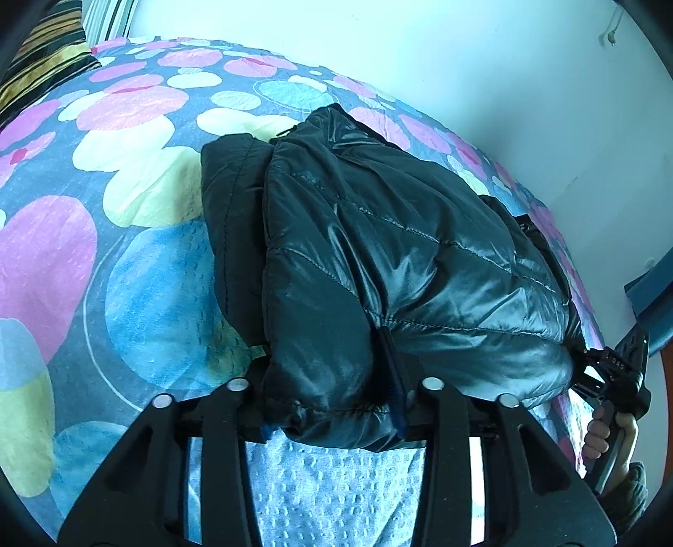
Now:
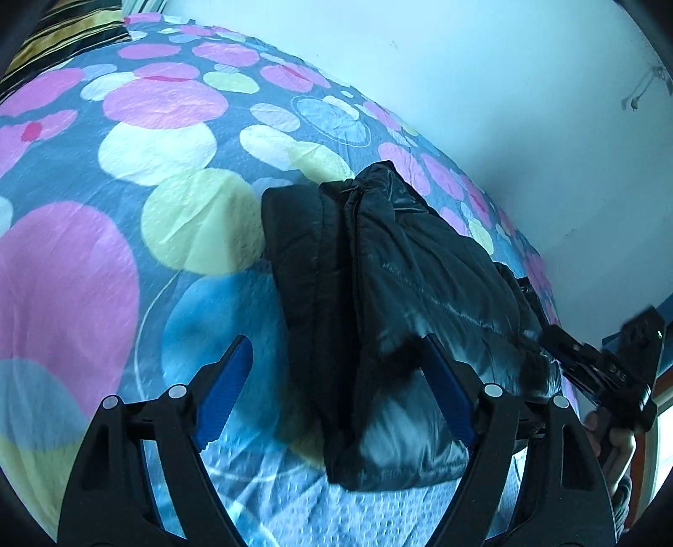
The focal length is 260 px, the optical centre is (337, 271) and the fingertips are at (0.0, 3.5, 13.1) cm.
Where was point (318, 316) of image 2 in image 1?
[227, 231]
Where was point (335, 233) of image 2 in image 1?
[257, 162]
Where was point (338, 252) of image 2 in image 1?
[257, 176]
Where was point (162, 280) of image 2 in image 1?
[115, 238]
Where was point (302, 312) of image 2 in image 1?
[216, 234]
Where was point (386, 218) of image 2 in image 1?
[306, 138]
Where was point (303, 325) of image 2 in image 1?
[218, 246]
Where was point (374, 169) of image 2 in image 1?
[316, 111]
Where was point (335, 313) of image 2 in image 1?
[245, 226]
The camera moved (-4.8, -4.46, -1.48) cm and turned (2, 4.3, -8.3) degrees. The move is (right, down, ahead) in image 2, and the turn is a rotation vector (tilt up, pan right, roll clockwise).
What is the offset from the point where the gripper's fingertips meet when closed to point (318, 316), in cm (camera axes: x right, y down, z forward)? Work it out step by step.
In image 1: (227, 231)
Lens distortion: small
With the camera's turn undone = (227, 231) rotated by (-2, -4.3, 8.3) degrees = (211, 222)
Parallax in x = 211 - 318 = -107 px
Pixels from centre = 211 - 337 = -126 px
Depth = (focal length · move right - pixels from centre · move ahead) / parallax = (260 · (-4.8) - (-126) · (-1.48)) / (-107) = (-1248 - 186.48) / (-107) = -1434.48 / (-107) = 13.4 cm
Right of the camera = (x - centre x) · depth / focal length = (318 - 337) · 13.4 / 260 = -1.0 cm
Down from the camera = (y - centre y) · depth / focal length = (316 - 271) · 13.4 / 260 = 2.3 cm
From the fingertips = (right, down, depth) - fingertips = (-1.0, 2.3, 13.4) - (0.0, 3.5, 13.1) = (-1.0, -1.2, 0.3) cm
If I closed now, would that point be between the fingertips? maybe
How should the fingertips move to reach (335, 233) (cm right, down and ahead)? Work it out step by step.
In image 1: (257, 162)
Lens distortion: too large to triangulate
Depth ≈ 15.1 cm
Right of the camera = (x - centre x) · depth / focal length = (335 - 337) · 15.1 / 260 = -0.1 cm
Down from the camera = (y - centre y) · depth / focal length = (233 - 271) · 15.1 / 260 = -2.2 cm
From the fingertips = (right, down, depth) - fingertips = (-0.1, -2.2, 15.1) - (0.0, 3.5, 13.1) = (-0.1, -5.7, 2.0) cm
If I closed now, would that point be between the fingertips? no
